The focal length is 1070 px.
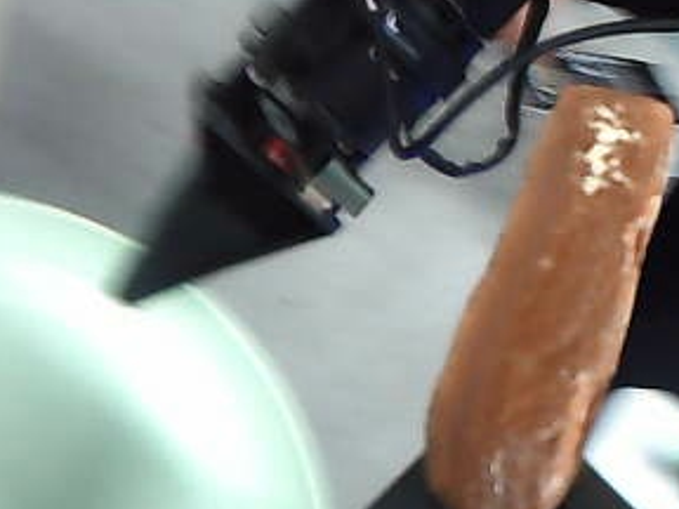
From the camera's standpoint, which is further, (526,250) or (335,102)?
(335,102)

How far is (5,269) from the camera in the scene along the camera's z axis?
0.391 m

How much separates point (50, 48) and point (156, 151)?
91 millimetres

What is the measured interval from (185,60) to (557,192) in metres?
0.577

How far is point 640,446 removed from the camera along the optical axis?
1.893ft

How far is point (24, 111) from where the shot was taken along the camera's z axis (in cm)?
59.5

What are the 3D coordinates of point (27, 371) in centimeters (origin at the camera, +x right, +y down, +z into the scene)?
(-10.1, 3.8, 37.1)

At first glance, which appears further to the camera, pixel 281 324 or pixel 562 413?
pixel 281 324

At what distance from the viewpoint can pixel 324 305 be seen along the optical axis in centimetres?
57.3

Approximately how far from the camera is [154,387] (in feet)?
1.256

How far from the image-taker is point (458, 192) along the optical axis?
2.223 feet

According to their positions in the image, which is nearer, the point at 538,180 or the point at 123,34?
the point at 538,180

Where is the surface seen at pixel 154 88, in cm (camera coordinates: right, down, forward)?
(-10.5, -9.6, 64.4)

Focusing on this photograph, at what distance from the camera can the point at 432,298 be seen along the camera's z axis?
0.605 metres

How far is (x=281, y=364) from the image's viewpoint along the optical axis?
1.759 ft

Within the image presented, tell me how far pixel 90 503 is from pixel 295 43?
0.159m

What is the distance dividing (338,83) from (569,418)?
266mm
